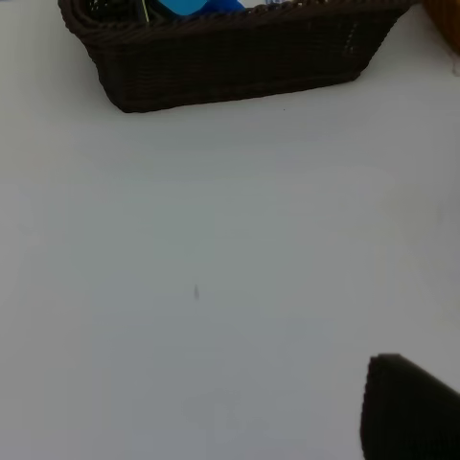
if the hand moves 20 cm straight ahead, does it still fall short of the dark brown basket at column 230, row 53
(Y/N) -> Y
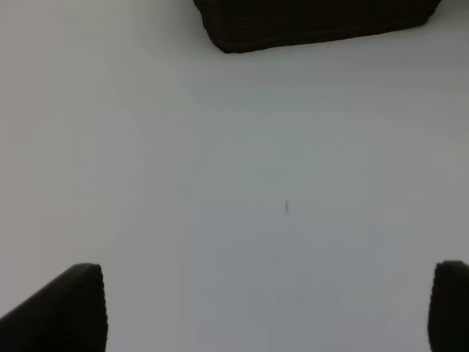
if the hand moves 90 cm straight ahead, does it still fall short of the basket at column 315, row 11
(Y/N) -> N
